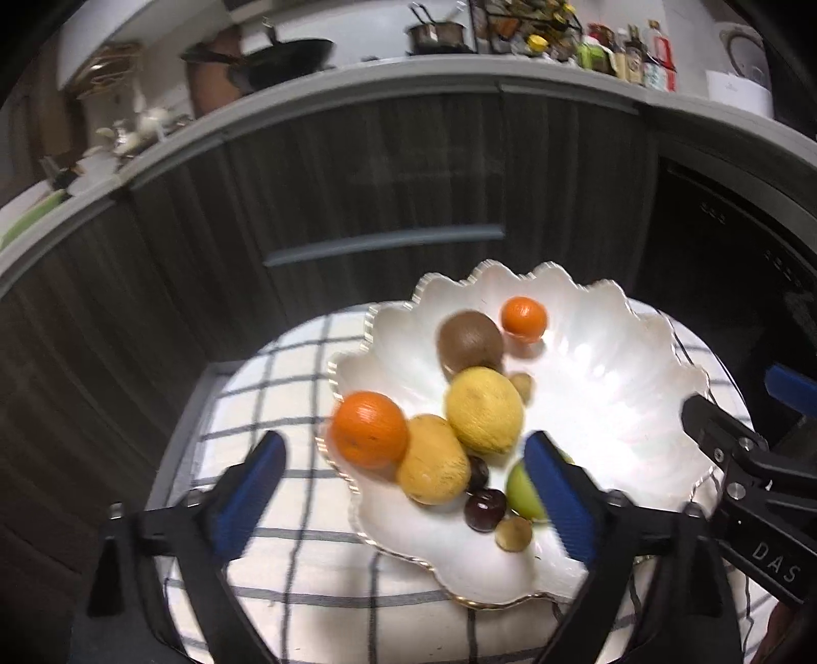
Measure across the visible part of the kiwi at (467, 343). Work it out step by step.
True size ≈ 5.5 cm
Edges: (437, 348), (503, 338)
Size in the image = √((503 − 437)² + (348 − 338)²) = 67 px
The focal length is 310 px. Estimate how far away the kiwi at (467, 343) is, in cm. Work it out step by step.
Depth = focal length × true size / size in the image = 310 × 5.5 / 67 = 25.4 cm
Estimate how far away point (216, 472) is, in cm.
23.3
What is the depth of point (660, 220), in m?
0.523
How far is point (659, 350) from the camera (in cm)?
20.1
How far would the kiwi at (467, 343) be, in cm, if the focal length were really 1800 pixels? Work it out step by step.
Depth = focal length × true size / size in the image = 1800 × 5.5 / 67 = 147.8 cm
